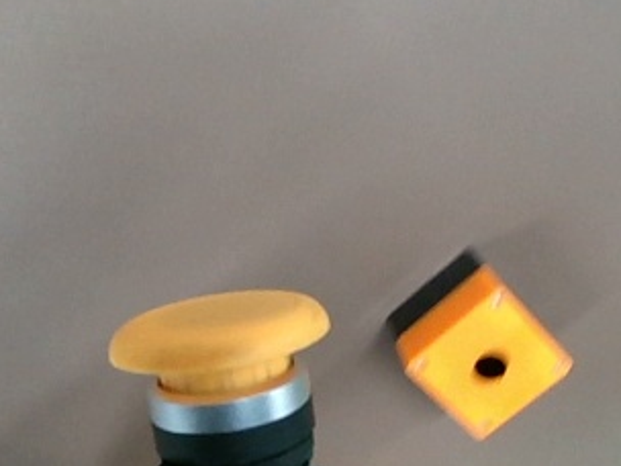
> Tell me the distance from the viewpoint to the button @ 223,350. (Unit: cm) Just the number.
14.1
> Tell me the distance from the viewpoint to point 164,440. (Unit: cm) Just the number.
14.3
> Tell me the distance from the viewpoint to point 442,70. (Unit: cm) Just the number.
46.5
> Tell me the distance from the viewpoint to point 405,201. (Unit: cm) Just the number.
49.1
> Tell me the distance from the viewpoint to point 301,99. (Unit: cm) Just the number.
46.3
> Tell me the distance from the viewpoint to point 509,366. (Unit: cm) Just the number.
47.1
